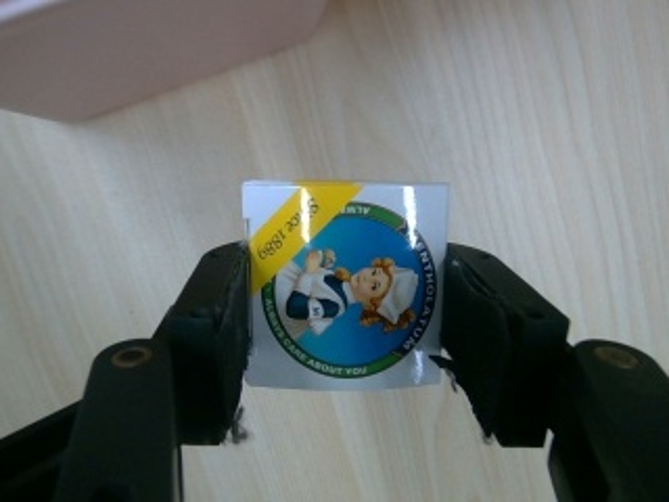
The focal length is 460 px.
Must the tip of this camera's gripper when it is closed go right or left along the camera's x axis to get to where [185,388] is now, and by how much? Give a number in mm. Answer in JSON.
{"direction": "left", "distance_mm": 26}

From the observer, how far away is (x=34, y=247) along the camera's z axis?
0.222 meters

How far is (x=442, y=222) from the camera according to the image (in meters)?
0.094

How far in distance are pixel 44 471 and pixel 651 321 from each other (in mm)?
308

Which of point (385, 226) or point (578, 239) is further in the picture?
point (578, 239)

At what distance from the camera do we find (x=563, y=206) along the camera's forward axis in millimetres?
254

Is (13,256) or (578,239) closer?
(13,256)

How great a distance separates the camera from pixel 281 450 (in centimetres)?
25.7

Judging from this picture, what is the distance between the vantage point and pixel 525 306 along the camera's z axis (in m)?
0.075

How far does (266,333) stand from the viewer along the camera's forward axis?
0.310 feet

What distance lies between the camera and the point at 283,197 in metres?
0.092

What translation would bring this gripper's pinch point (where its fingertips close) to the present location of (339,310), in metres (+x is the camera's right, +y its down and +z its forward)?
(0.000, 0.006, -0.019)

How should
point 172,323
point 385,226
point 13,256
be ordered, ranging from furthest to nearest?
point 13,256 > point 385,226 > point 172,323

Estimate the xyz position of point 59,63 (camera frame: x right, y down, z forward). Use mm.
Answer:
(-86, -58, 135)

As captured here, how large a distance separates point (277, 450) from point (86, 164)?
0.186m

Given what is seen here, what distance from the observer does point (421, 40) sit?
23.0cm

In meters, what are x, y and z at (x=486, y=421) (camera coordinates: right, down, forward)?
(0.026, 0.029, 0.080)

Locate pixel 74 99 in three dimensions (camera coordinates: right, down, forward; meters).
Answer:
(-0.106, -0.062, 0.178)

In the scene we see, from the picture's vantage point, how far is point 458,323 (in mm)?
89

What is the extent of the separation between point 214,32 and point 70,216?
4.97 inches

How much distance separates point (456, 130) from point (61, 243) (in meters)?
0.212

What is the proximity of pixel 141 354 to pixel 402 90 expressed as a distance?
202 millimetres

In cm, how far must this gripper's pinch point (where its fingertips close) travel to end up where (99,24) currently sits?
9.4

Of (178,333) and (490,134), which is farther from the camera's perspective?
(490,134)

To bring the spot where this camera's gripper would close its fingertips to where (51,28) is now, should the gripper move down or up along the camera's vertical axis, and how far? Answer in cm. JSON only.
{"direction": "up", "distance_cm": 6.4}

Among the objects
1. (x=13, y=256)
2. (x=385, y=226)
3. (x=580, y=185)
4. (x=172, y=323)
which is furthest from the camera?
(x=580, y=185)

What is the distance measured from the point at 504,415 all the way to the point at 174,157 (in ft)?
0.648
